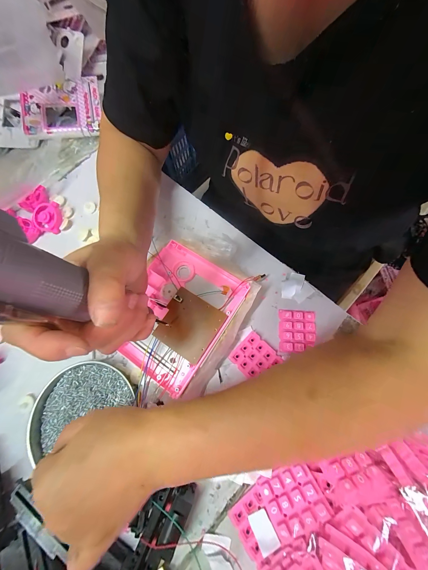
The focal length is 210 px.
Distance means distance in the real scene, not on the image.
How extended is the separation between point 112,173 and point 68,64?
39.6 cm

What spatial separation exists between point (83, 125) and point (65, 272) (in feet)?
1.48

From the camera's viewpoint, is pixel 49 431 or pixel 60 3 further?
pixel 60 3

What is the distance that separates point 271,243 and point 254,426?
35.8cm

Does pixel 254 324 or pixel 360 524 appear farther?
pixel 254 324

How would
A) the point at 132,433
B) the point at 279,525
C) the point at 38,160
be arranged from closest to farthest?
the point at 132,433
the point at 279,525
the point at 38,160

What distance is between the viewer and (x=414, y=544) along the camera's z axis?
0.16 m

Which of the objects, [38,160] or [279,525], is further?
[38,160]

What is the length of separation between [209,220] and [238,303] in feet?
0.54

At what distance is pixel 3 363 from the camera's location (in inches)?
12.62

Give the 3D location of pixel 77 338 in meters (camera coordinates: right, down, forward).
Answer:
(-0.076, 0.030, 0.117)

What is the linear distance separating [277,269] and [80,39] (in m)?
0.60

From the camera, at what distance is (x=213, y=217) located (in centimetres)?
36.0

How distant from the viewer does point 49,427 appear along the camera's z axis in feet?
0.89

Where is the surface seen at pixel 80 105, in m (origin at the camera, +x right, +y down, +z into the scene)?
(-0.263, -0.353, 0.414)

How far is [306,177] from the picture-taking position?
0.20 metres

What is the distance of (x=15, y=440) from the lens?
0.922 feet

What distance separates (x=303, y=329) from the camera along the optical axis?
28.7 cm

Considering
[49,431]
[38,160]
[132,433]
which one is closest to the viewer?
[132,433]

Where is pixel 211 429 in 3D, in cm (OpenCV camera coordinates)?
(-0.2, 11.2, 16.2)

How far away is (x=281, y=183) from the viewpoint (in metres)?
0.21

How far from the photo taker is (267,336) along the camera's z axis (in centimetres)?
29.4
